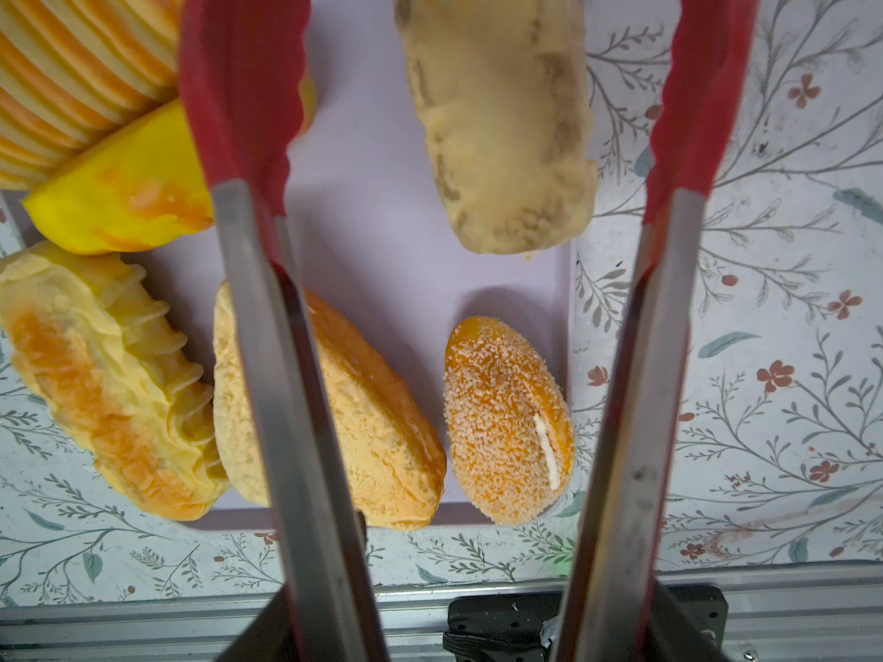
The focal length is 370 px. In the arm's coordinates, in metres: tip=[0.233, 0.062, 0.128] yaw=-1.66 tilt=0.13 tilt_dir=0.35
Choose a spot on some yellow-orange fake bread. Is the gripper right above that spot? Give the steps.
Yellow-orange fake bread: pixel (99, 359)
Going straight down, the gripper lands at: (478, 384)
Gap right in the image ≈ -0.170 m
Gap up in the image ≈ 0.009 m
Image right, in the arm's axes = (cos(yaw), sin(yaw)) = (cos(-1.66), sin(-1.66)) = (-0.089, -0.996)
Image up, in the arm's axes = (-sin(yaw), cos(yaw)) = (0.996, -0.089)
Move = gap right × image right + gap up × image up = -0.170 × (-0.089, -0.996) + 0.009 × (0.996, -0.089) = (0.024, 0.169) m
Goal = tip + move = (0.233, 0.062) + (0.024, 0.169) = (0.257, 0.231) m
Length of the move = √(0.024² + 0.169²) = 0.171 m
Lined up (within 0.02 m)? 0.171 ≥ 0.02, so no
